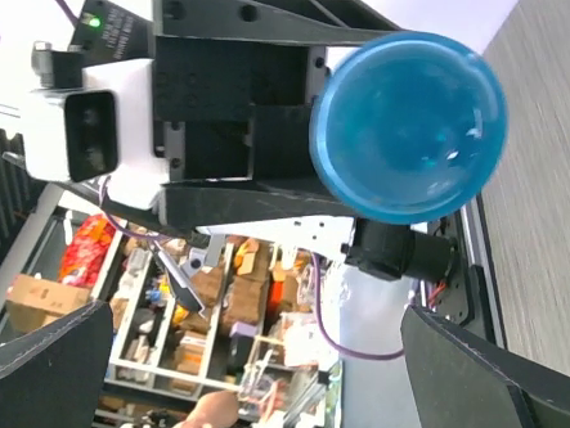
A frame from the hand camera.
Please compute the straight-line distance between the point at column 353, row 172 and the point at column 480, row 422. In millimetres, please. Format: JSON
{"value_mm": 105}
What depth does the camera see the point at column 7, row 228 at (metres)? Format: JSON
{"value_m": 3.774}
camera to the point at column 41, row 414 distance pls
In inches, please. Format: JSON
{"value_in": 3.8}
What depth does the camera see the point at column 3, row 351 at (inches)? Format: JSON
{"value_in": 3.7}
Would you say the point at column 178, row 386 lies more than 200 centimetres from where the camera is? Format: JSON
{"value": true}
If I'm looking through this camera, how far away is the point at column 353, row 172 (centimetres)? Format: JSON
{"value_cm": 18.4}
